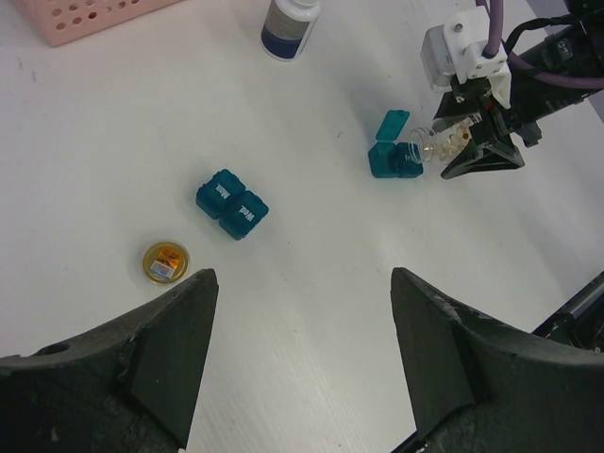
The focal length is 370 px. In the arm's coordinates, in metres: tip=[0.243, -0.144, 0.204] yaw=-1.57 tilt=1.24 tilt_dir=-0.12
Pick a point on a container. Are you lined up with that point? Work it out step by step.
Container: at (61, 21)
Going straight down, the gripper lands at: (232, 318)
Gap right in the image ≈ -0.169 m
Gap up in the image ≈ 0.244 m
Image right, in the arm's axes = (cos(yaw), sin(yaw)) = (cos(-1.57), sin(-1.57)) = (0.001, -1.000)
Image up, in the arm's axes = (-sin(yaw), cos(yaw)) = (1.000, 0.001)
Move = gap right * image right + gap up * image up = -0.169 * (0.001, -1.000) + 0.244 * (1.000, 0.001) = (0.244, 0.169) m
Target = tip + move = (0.243, -0.144) + (0.244, 0.169) = (0.487, 0.025) m
Length of the move = sqrt(0.244^2 + 0.169^2) = 0.297 m
Lined up (within 0.02 m)? 0.297 >= 0.02, so no
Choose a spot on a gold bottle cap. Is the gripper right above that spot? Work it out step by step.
Gold bottle cap: at (166, 259)
Going straight down, the gripper lands at: (232, 318)
Gap right in the image ≈ -0.060 m
Gap up in the image ≈ 0.044 m
Image right, in the arm's axes = (cos(yaw), sin(yaw)) = (cos(-1.57), sin(-1.57)) = (0.001, -1.000)
Image up, in the arm's axes = (-sin(yaw), cos(yaw)) = (1.000, 0.001)
Move = gap right * image right + gap up * image up = -0.060 * (0.001, -1.000) + 0.044 * (1.000, 0.001) = (0.044, 0.060) m
Target = tip + move = (0.243, -0.144) + (0.044, 0.060) = (0.287, -0.084) m
Length of the move = sqrt(0.044^2 + 0.060^2) = 0.074 m
Lined up (within 0.02 m)? 0.074 >= 0.02, so no
